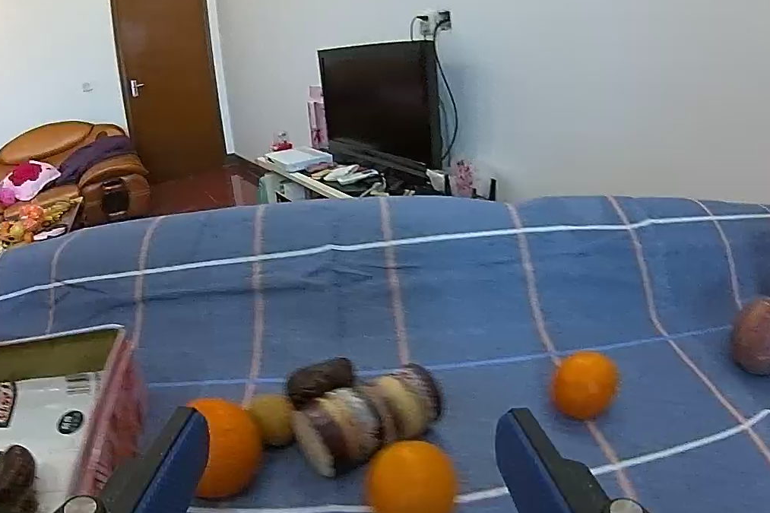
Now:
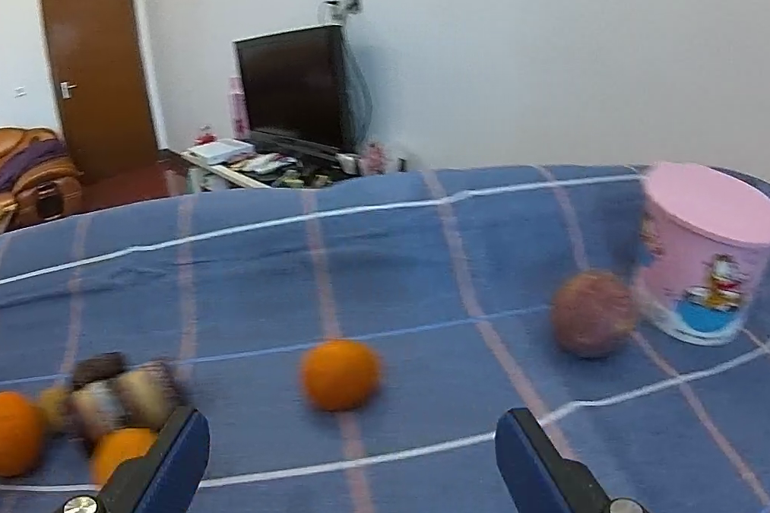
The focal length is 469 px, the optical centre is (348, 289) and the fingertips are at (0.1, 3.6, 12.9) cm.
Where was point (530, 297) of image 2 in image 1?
[700, 320]
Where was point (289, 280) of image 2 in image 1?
[500, 293]
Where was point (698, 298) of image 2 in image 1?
out of view
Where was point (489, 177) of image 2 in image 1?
[659, 207]
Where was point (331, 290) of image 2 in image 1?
[539, 305]
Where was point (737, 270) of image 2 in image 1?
out of view
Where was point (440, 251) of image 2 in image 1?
[633, 274]
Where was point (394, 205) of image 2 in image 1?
[590, 227]
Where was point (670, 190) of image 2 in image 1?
out of view
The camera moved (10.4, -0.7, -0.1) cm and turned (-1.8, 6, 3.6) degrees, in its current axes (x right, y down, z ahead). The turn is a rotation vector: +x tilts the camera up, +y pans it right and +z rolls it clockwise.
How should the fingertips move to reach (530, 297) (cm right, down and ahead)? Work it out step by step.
Same point in image 1: (700, 320)
Lens distortion: too large to triangulate
Depth ≈ 28.8 cm
Right of the camera ≈ 11.8 cm
Down from the camera ≈ 0.5 cm
Offset = (right, down, depth) - fingertips = (11.8, 0.5, 28.8) - (0.1, 3.6, 12.9) = (11.7, -3.1, 15.9) cm
Would closing now pinch that exact spot? no
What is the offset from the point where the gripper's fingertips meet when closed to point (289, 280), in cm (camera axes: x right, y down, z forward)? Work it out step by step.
Same point in image 1: (500, 293)
Lens distortion: small
Corrected for the turn = (500, 293) rotated by (1.8, -6, -3.6) degrees = (447, 271)
Shift in x = 447 - 289 = 158 px
Pixels from centre = 447 - 348 = 99 px
Depth = (focal length * move right - pixels from centre * move ahead) / shift = (469 * 10.4 - 99 * (-0.1)) / 158 = (4877.6 - (-9.9)) / 158 = 4887.5 / 158 = 30.9 cm
Right of the camera = (x - centre x) * depth / focal length = (289 - 348) * 30.9 / 469 = -3.9 cm
Down from the camera = (y - centre y) * depth / focal length = (280 - 289) * 30.9 / 469 = -0.6 cm
Offset = (right, down, depth) - fingertips = (-3.9, -0.6, 30.9) - (0.1, 3.6, 12.9) = (-4.0, -4.2, 18.0) cm
Would closing now pinch that exact spot? no
